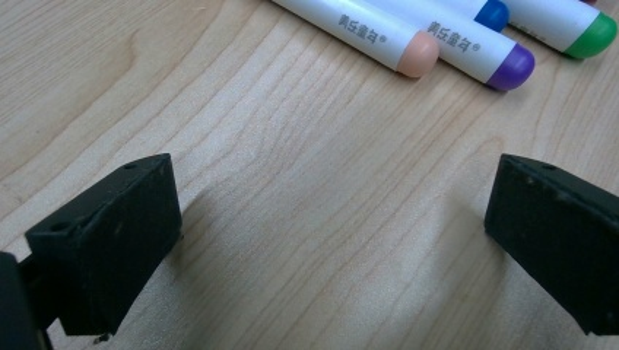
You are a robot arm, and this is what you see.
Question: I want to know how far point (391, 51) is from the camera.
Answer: Around 10.6 cm

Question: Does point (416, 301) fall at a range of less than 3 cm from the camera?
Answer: No

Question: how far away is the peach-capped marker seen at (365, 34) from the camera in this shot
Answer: Around 10.8 cm

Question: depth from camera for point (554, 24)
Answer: Around 11.2 cm

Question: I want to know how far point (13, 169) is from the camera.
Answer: Around 10.1 cm

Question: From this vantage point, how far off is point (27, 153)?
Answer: Around 10.3 cm

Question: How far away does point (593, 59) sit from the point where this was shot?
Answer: Around 12.0 cm

